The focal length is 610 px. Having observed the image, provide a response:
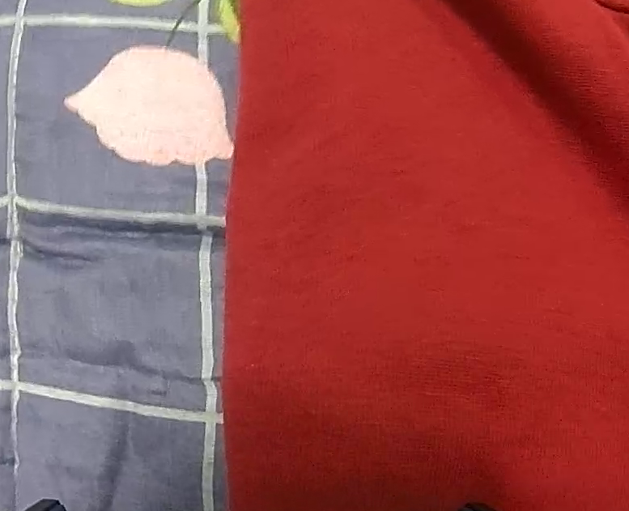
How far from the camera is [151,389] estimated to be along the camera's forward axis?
7.03 inches

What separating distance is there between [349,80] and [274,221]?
0.168 feet

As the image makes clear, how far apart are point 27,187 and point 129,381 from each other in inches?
2.87

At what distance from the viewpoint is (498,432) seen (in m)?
0.158

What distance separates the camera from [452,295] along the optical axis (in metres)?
0.168

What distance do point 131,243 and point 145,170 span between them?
0.024 metres

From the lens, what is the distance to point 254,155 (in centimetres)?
17.3

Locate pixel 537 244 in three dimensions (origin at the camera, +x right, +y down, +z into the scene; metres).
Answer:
(0.068, -0.005, 0.176)

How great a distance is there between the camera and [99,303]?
0.592 ft

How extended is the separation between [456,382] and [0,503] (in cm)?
14.9

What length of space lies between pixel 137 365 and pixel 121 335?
0.035ft

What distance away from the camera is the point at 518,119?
0.184 m

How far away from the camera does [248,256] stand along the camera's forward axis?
166 millimetres

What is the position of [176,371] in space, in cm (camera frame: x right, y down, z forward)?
(-4.3, 3.5, 18.0)

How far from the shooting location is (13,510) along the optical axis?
0.542 ft

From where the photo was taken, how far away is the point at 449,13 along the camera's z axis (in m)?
0.184

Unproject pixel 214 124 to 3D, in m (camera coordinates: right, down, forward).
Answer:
(-0.031, -0.043, 0.189)
